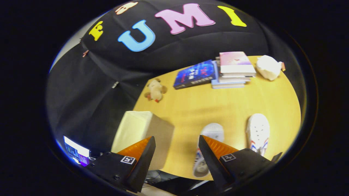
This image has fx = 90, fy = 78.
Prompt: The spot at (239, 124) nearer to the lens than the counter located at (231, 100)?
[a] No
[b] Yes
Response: b

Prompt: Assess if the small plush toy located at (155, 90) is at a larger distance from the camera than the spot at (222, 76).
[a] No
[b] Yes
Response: b

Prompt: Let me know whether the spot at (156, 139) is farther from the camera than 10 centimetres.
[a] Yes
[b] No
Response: a

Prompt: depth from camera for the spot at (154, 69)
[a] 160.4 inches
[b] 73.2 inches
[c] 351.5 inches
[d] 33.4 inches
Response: d

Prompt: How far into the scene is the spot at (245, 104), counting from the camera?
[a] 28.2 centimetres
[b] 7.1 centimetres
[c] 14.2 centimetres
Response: a

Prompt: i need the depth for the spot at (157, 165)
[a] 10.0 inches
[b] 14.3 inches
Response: a

